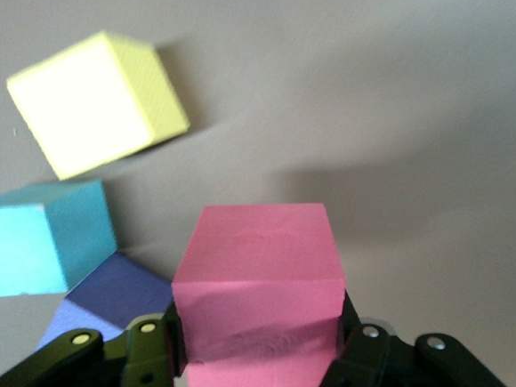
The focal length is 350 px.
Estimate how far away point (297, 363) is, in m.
0.129
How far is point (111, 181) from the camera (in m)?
0.256
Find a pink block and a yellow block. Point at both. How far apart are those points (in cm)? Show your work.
Pink block: at (260, 284), depth ≈ 11.6 cm
Yellow block: at (100, 101), depth ≈ 18.2 cm
Offset across the image ≈ 11.8 cm
Depth offset = 18.2 − 11.6 = 6.6 cm
Distance = √(offset across the image² + depth offset²) = √(11.8² + 6.6²) = 13.5 cm
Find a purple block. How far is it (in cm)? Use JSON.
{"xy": [121, 291], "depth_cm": 24.1}
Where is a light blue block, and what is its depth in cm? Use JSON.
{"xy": [56, 229], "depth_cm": 20.9}
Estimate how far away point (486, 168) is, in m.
0.240
